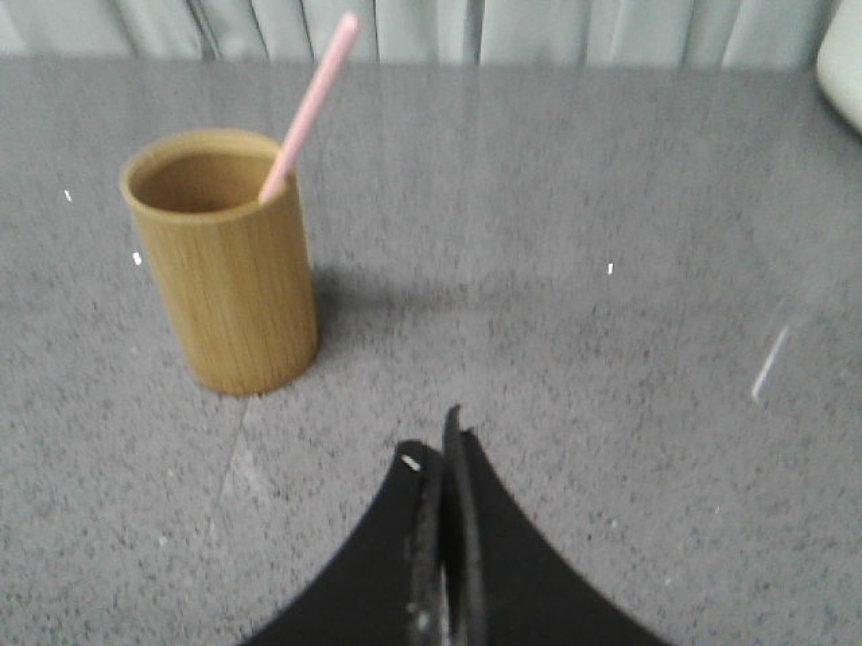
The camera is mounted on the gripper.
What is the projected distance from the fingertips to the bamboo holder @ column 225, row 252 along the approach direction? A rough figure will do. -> ~20 cm
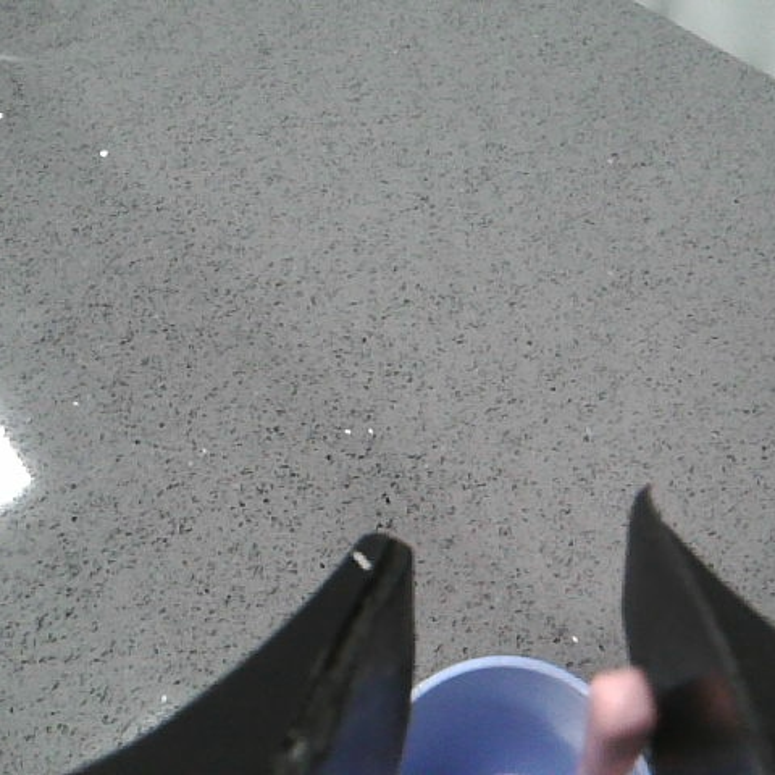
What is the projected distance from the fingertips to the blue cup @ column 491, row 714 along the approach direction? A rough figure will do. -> ~9 cm
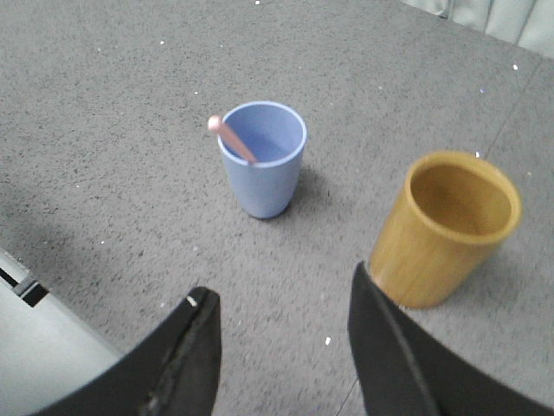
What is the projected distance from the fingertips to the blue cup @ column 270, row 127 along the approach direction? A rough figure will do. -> ~31 cm
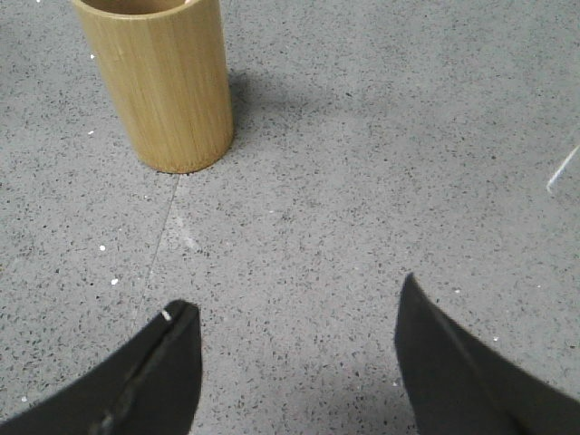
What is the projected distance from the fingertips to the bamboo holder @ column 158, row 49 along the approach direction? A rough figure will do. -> ~16 cm
